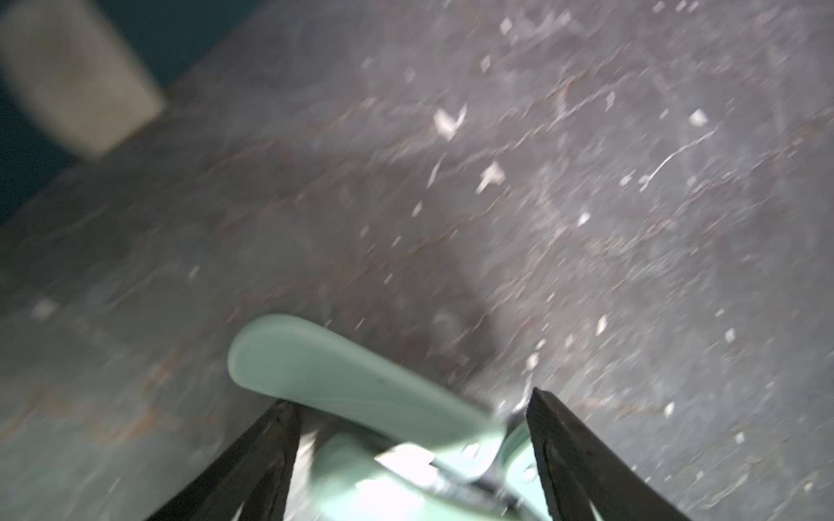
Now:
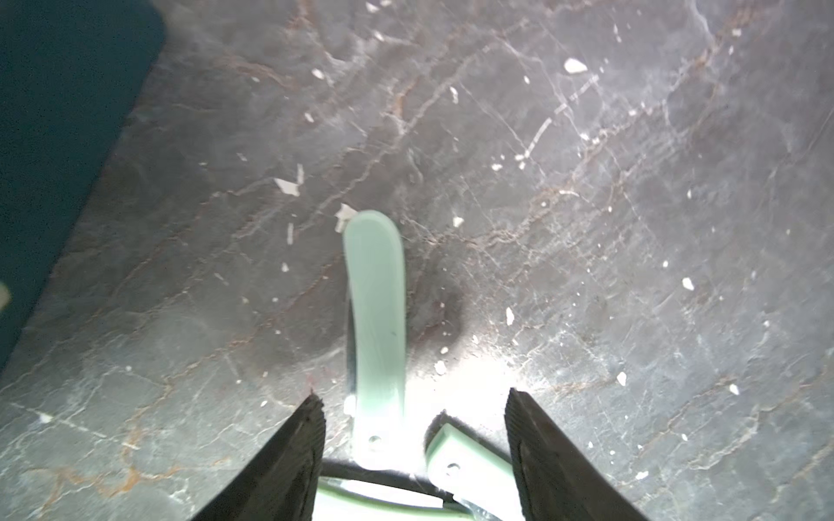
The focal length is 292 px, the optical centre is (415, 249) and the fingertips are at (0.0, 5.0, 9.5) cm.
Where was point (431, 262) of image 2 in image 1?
[553, 250]
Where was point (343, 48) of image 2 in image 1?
[536, 12]
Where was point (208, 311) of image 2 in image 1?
[318, 231]
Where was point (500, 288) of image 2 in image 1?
[601, 294]
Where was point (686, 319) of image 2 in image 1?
[723, 366]
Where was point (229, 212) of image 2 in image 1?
[379, 125]
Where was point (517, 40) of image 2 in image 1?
[666, 76]
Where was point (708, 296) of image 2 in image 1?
[740, 349]
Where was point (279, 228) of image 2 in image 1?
[425, 164]
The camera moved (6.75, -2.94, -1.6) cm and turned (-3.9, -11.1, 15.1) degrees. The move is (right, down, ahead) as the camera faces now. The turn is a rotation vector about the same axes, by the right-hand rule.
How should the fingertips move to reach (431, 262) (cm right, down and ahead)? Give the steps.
Same point in image 1: (553, 250)
Lens distortion: small
Without the rotation = (553, 250) rotated by (3.9, 11.1, -15.1) degrees = (623, 180)
Parallax in x = 623 - 431 = 192 px
Pixels from centre = 623 - 415 = 208 px
Depth = (focal length · move right - pixels from centre · move ahead) / parallax = (292 · 6.75 - 208 · (-1.6)) / 192 = (1971 - (-332.8)) / 192 = 2303.8 / 192 = 12.0 cm
Right of the camera = (x - centre x) · depth / focal length = (431 - 415) · 12.0 / 292 = 0.7 cm
Down from the camera = (y - centre y) · depth / focal length = (262 - 249) · 12.0 / 292 = 0.5 cm
Offset = (right, down, depth) - fingertips = (0.7, 0.5, 12.0) - (0.0, 5.0, 9.5) = (0.7, -4.5, 2.5) cm
Would the fingertips close on that exact spot? no
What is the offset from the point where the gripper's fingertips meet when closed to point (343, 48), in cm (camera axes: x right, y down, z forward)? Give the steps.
Same point in image 1: (536, 12)
Lens distortion: small
Without the rotation = (536, 12) rotated by (3.9, 11.1, -15.1) degrees = (536, -82)
Parallax in x = 536 - 343 = 193 px
Pixels from centre = 536 - 415 = 121 px
Depth = (focal length · move right - pixels from centre · move ahead) / parallax = (292 · 6.75 - 121 · (-1.6)) / 193 = (1971 - (-193.6)) / 193 = 2164.6 / 193 = 11.2 cm
Right of the camera ≈ -2.8 cm
Down from the camera ≈ -7.2 cm
Offset = (right, down, depth) - fingertips = (-2.8, -7.2, 11.2) - (0.0, 5.0, 9.5) = (-2.8, -12.2, 1.7) cm
Would the fingertips close on that exact spot? no
